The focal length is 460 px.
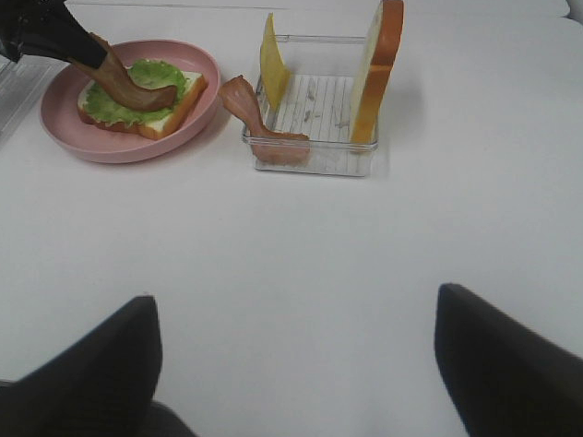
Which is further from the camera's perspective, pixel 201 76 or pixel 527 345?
pixel 201 76

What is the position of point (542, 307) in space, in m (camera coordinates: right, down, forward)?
(0.199, 0.070, 0.373)

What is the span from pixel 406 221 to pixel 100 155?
1.021 ft

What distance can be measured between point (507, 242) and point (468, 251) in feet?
0.121

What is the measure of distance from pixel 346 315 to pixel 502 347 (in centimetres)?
28.5

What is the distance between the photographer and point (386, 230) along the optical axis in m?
0.426

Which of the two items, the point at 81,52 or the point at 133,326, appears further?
the point at 81,52

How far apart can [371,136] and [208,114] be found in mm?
184

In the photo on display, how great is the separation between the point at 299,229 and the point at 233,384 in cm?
15.0

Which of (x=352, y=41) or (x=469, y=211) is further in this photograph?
(x=352, y=41)

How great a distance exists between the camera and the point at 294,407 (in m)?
0.335

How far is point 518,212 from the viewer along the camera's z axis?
17.00 inches

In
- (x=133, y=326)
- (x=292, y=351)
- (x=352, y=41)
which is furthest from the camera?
(x=352, y=41)

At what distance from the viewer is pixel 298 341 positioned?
365 mm

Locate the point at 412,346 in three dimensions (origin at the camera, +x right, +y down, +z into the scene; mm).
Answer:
(93, 97, 358)

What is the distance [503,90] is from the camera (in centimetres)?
54.1

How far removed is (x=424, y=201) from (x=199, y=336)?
241mm

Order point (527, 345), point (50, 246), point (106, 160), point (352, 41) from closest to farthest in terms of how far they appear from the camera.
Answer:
point (527, 345) → point (50, 246) → point (106, 160) → point (352, 41)

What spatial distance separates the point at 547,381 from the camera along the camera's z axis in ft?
0.267

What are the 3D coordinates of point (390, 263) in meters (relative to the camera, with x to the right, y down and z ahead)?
(0.086, 0.039, 0.404)

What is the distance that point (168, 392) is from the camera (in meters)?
0.346

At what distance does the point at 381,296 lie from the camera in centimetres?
38.5

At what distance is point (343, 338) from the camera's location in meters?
0.364
